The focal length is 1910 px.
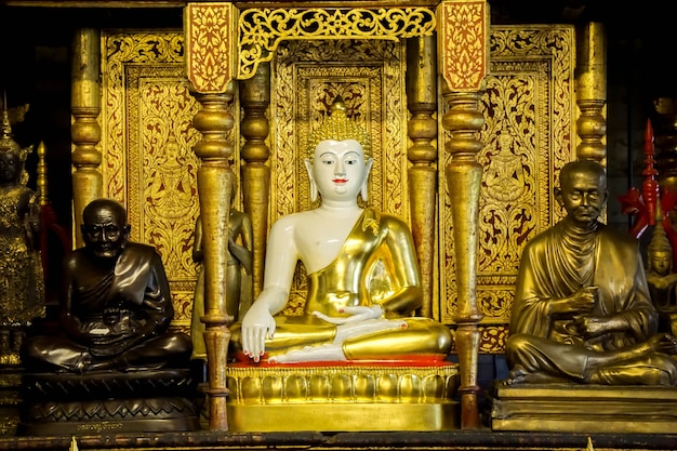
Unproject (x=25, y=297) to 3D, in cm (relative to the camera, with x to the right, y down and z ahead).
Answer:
(-177, 41, 1078)

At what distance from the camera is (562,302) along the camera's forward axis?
10031mm

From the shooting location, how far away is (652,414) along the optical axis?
31.7ft

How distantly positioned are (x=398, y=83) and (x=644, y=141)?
1.71m

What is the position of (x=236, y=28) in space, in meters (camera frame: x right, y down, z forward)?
(-0.53, -1.01, 9.82)

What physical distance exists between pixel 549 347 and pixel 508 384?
0.30m

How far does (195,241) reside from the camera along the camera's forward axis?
1061 cm

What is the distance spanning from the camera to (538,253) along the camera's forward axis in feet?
33.7

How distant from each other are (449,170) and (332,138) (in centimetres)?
97

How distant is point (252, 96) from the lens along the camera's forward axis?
429 inches

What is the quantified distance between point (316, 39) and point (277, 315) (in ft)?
5.08

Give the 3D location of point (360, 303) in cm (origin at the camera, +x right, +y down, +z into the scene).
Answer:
(12, 43, 1049)

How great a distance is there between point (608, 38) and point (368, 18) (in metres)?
2.38

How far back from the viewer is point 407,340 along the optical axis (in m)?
9.96

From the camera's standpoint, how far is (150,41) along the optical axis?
1101 centimetres

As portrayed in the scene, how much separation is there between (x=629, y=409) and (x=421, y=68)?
94.5 inches

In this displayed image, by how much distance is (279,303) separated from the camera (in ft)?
34.1

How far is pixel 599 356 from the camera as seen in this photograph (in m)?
9.83
